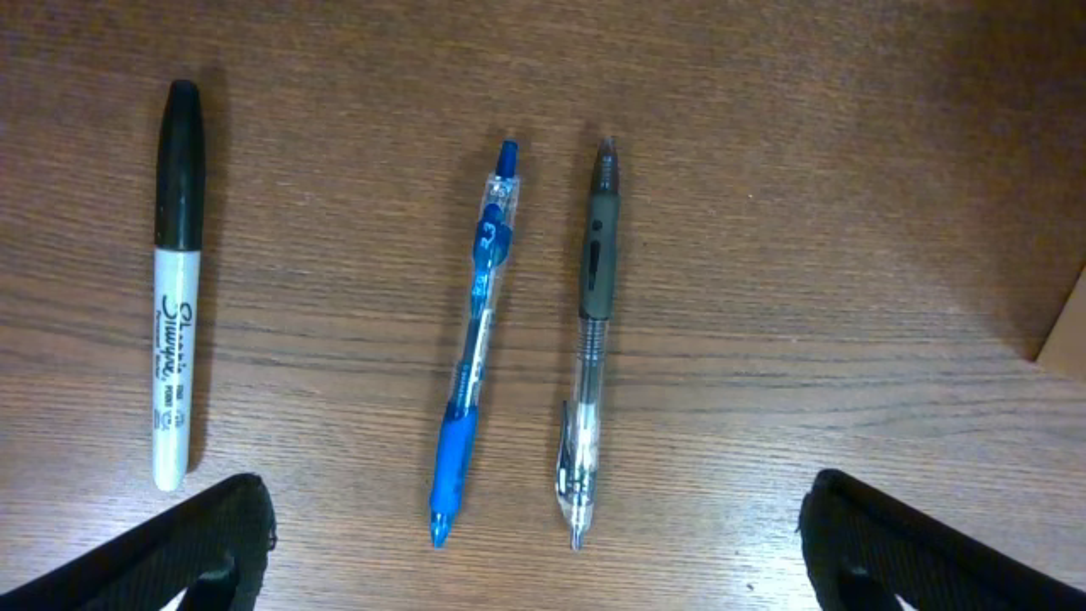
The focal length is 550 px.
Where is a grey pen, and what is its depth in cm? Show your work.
Location: (584, 340)
Opposite edges: (570, 545), (609, 139)
Span in the image = √((609 - 570)² + (545 - 139)²) = 408 px
True span ≈ 14.7 cm
Distance from the camera = focal length × true span / span in the image = 550 × 14.7 / 408 = 19.8 cm
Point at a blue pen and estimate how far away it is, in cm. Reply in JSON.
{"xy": [475, 340], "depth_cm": 18.1}
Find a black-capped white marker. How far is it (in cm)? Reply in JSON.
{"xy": [172, 291], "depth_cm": 17.2}
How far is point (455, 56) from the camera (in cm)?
17.2
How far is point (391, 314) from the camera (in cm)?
18.8
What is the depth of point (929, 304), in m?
0.19
